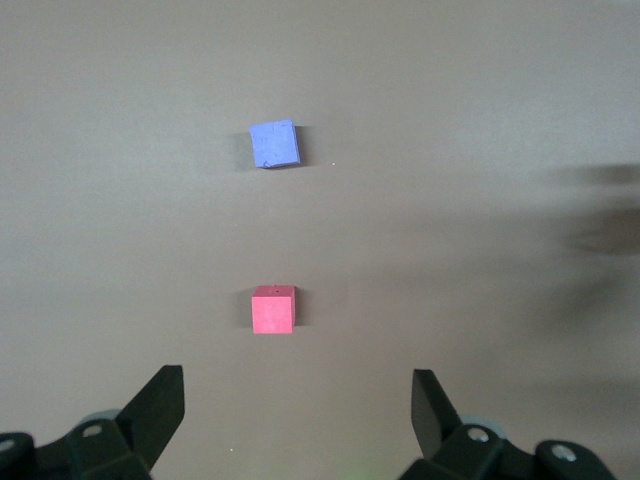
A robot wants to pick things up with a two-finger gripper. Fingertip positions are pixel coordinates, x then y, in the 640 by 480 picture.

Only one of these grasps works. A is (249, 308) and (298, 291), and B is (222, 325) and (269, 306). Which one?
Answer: A

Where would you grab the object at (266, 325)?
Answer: [[249, 307], [300, 307]]

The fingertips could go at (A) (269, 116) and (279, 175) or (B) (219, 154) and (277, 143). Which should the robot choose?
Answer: A

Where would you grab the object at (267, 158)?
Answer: [[249, 150], [304, 141]]

